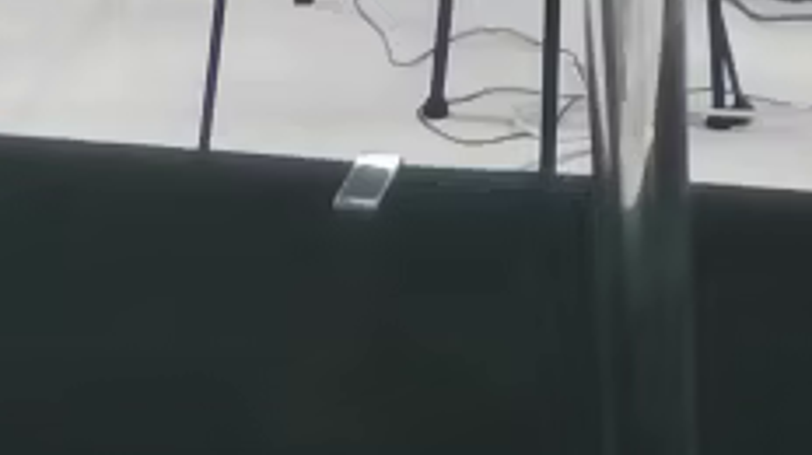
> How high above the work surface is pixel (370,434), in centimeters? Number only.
0.0
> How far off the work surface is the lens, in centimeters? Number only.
38.1
